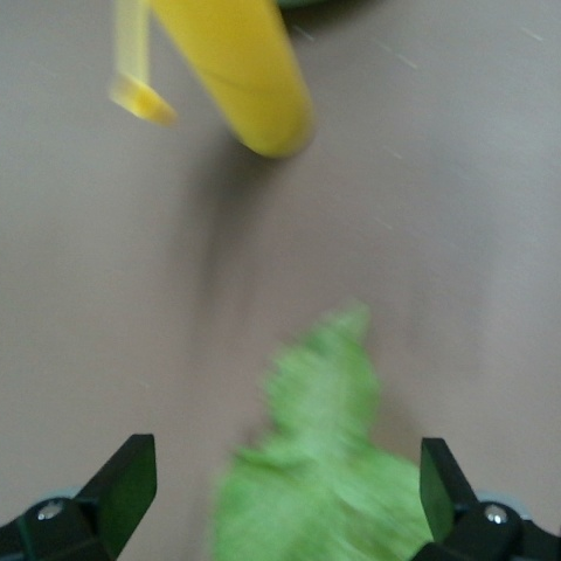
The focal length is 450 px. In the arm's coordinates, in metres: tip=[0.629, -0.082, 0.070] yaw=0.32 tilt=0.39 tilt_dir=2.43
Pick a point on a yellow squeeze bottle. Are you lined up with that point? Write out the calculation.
Yellow squeeze bottle: pixel (234, 43)
Where the gripper would land: (323, 430)
Offset right in the image ≈ -0.019 m
Offset up in the image ≈ 0.157 m
Image right, in the arm's axes = (cos(yaw), sin(yaw)) = (cos(0.32), sin(0.32)) = (0.949, 0.315)
Image up, in the arm's axes = (-sin(yaw), cos(yaw)) = (-0.315, 0.949)
Move = offset right × image right + offset up × image up = -0.019 × (0.949, 0.315) + 0.157 × (-0.315, 0.949) = (-0.067, 0.143) m
New position = tip + move = (0.629, -0.082) + (-0.067, 0.143) = (0.562, 0.061) m
Length of the move = √((-0.067)² + 0.143²) = 0.158 m
Lined up (within 0.02 m)? 0.158 ≥ 0.02, so no
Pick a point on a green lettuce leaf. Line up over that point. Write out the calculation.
Green lettuce leaf: pixel (314, 493)
Where the gripper would land: (323, 430)
Offset right in the image ≈ -0.004 m
Offset up in the image ≈ -0.029 m
Image right, in the arm's axes = (cos(yaw), sin(yaw)) = (cos(0.32), sin(0.32)) = (0.949, 0.315)
Image up, in the arm's axes = (-sin(yaw), cos(yaw)) = (-0.315, 0.949)
Move = offset right × image right + offset up × image up = -0.004 × (0.949, 0.315) + (-0.029) × (-0.315, 0.949) = (0.005, -0.029) m
New position = tip + move = (0.629, -0.082) + (0.005, -0.029) = (0.634, -0.111) m
Length of the move = √(0.005² + (-0.029)²) = 0.029 m
Lined up to begin with (within 0.02 m)? 0.029 ≥ 0.02, so no
